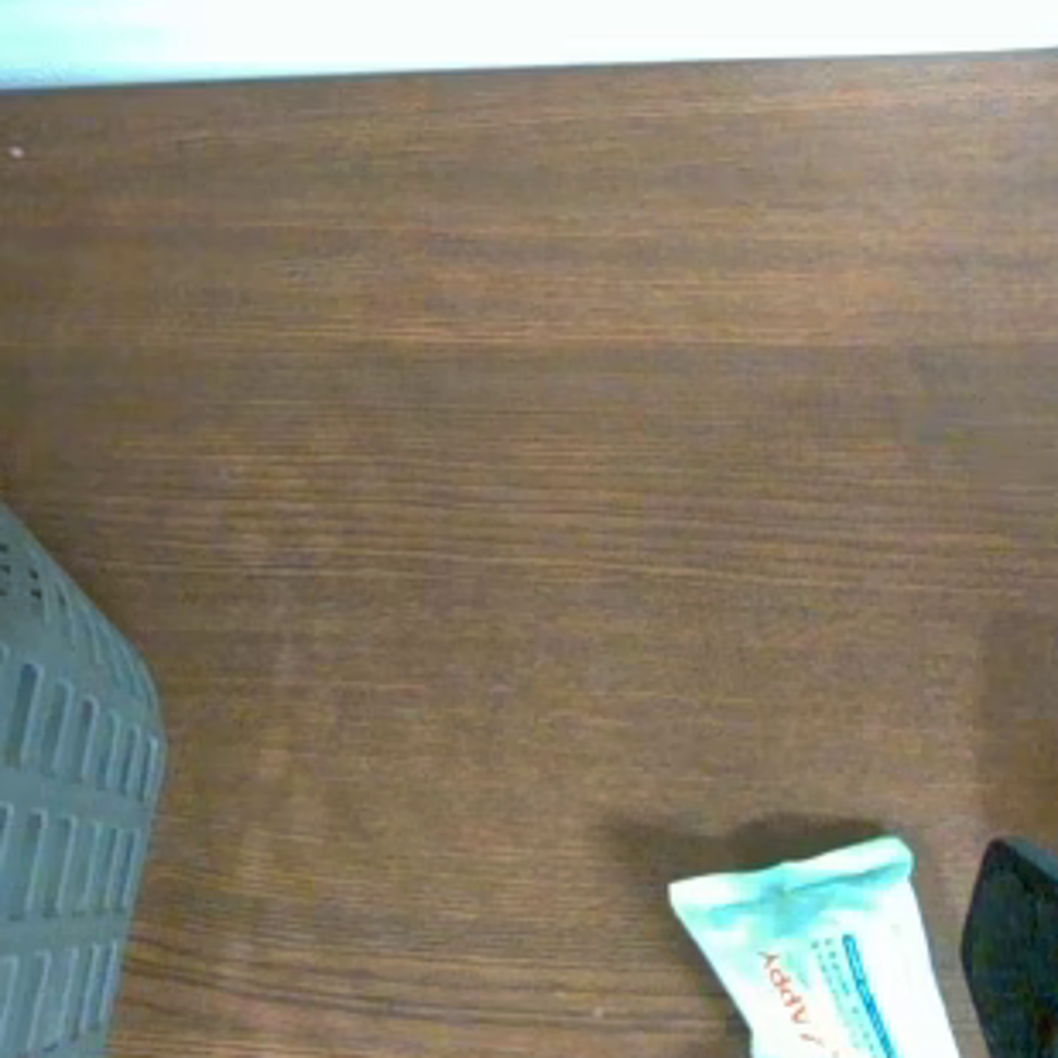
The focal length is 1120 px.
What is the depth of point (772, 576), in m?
0.434
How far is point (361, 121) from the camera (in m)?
0.540
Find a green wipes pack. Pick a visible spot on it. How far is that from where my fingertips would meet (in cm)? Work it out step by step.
Where the fingertips would meet: pixel (420, 910), depth ≈ 9.5 cm
Green wipes pack: pixel (809, 936), depth ≈ 36.0 cm
Forward = object depth - fingertip depth = 36.0 - 9.5 = 26.5 cm
Right of the fingertips ≈ 12.4 cm
Down from the fingertips ≈ 10.3 cm
Total distance = √(forward² + right² + down²) = √(26.5² + 12.4² + 10.3²) = 31.0 cm
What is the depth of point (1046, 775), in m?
0.395
